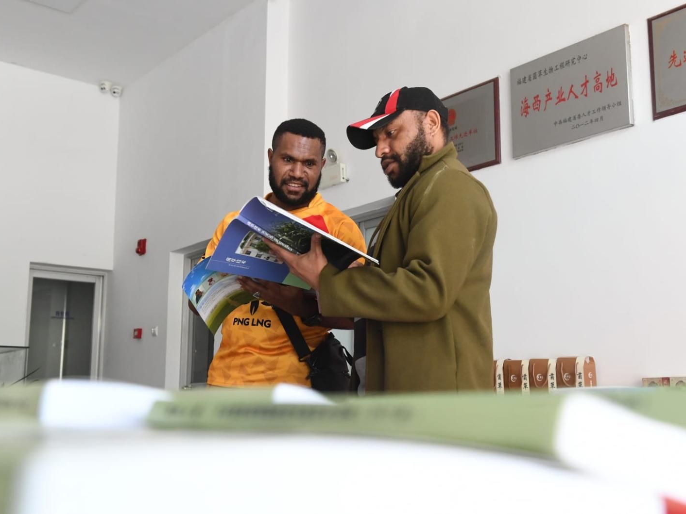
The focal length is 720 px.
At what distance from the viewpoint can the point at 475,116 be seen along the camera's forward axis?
3473 millimetres

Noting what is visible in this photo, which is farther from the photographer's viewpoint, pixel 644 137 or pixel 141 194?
pixel 141 194

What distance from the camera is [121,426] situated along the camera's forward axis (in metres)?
0.27

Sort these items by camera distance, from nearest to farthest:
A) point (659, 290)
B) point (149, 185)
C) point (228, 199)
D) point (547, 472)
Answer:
1. point (547, 472)
2. point (659, 290)
3. point (228, 199)
4. point (149, 185)

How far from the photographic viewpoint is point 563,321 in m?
2.98

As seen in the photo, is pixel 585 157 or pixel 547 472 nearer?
pixel 547 472

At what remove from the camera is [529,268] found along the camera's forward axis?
3158 mm

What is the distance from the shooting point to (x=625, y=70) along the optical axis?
2.86 meters

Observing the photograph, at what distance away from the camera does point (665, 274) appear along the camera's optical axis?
2.67m

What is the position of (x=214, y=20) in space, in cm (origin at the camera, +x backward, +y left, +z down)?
(-563, 100, -184)

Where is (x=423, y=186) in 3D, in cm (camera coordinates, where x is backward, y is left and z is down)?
(-146, -16, -14)

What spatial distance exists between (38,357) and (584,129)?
5288mm

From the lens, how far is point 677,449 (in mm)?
236

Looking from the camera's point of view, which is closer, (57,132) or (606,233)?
(606,233)

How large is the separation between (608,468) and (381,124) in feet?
4.80

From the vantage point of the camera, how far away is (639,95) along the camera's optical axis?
284 cm

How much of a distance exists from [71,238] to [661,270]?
5.36 metres

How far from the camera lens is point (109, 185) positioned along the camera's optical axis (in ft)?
22.8

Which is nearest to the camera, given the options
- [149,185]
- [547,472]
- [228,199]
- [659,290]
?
[547,472]

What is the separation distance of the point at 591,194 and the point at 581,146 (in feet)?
0.70

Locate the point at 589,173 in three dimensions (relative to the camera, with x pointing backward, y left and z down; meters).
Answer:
(-2.96, -1.00, -0.34)

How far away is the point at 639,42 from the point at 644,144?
0.41 meters

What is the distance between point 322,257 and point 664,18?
2025mm
